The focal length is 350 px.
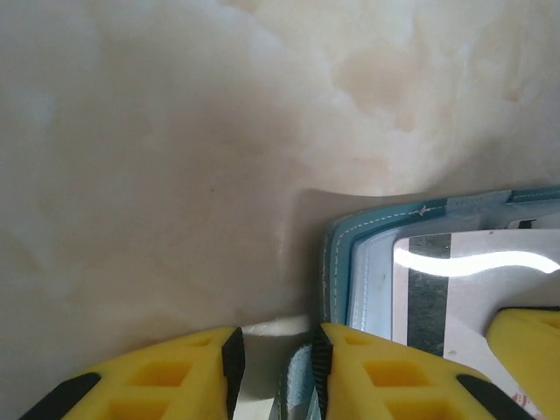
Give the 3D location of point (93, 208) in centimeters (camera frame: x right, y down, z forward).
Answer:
(-3.5, -0.1, 6.5)

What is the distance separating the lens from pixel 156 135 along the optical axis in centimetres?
6.8

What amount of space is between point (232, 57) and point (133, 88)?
0.069 feet

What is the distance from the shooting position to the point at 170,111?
68 millimetres

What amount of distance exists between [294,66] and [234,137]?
0.071 feet

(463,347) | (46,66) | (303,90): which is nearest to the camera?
(46,66)

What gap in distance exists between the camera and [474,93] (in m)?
0.114

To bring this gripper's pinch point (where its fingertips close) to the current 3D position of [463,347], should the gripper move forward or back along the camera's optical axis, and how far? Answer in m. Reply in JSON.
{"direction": "forward", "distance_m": 0.021}

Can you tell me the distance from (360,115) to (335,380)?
0.065 m

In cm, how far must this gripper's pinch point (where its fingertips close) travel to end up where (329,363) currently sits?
2.0

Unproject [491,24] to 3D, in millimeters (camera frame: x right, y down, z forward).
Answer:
(69, -60, 108)

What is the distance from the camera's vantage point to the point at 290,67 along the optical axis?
78 millimetres

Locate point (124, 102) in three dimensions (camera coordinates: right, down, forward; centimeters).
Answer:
(-2.8, -2.0, 6.3)

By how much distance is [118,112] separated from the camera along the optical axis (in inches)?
2.48

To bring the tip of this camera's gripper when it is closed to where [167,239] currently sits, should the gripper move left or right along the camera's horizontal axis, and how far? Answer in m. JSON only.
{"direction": "left", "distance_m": 0.024}

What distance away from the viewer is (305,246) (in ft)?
0.312

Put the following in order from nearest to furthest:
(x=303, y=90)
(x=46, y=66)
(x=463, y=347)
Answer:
(x=46, y=66) → (x=303, y=90) → (x=463, y=347)

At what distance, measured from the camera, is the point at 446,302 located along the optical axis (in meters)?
0.107

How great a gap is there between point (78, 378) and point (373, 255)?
7.4 centimetres

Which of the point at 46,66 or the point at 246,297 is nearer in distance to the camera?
the point at 46,66

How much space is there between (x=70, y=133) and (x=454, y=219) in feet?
0.343

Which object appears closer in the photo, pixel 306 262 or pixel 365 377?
pixel 365 377

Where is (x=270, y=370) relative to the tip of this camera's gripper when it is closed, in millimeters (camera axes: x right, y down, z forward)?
(-2, 13, 8)

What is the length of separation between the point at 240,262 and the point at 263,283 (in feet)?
0.034

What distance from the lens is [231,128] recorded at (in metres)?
0.075

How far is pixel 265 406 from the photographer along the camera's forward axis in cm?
10.5

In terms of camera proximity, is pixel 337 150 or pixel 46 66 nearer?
pixel 46 66
